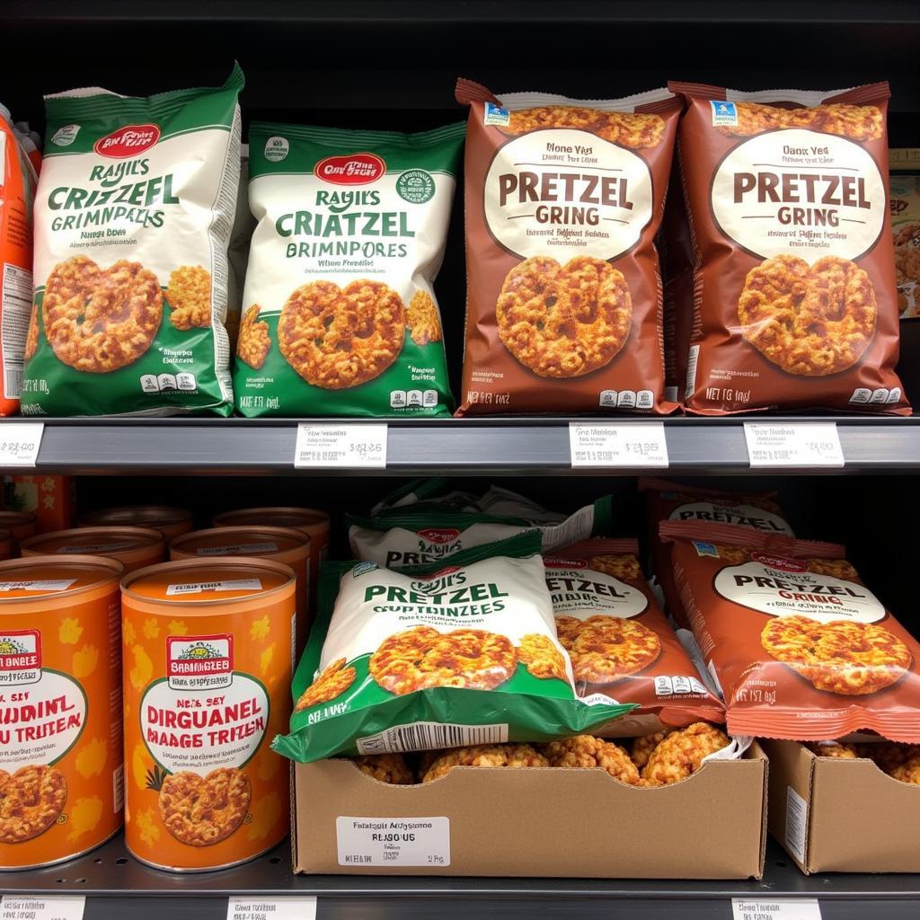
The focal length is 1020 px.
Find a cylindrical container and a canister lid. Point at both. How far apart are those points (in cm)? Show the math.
Cylindrical container: at (207, 708), depth ~ 71.8 cm
Canister lid: at (207, 580), depth ~ 75.6 cm
Gap in the image plane ~ 8.6 cm
Depth gap = 75.6 - 71.8 = 3.8 cm
Straight-line distance = sqrt(gap in the image plane**2 + depth gap**2) = sqrt(8.6**2 + 3.8**2) = 9.4 cm
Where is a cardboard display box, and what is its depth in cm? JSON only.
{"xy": [535, 821], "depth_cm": 70.9}
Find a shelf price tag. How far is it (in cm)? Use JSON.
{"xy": [617, 445], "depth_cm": 73.4}
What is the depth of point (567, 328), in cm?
78.1
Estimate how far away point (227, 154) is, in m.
0.810
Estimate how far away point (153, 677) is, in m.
0.716
